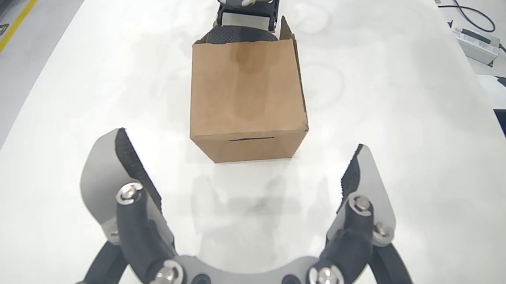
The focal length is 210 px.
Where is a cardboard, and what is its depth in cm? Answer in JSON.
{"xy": [248, 110], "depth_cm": 14.8}
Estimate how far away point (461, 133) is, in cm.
21.9
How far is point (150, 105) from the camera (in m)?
0.251
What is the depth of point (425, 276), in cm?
16.3
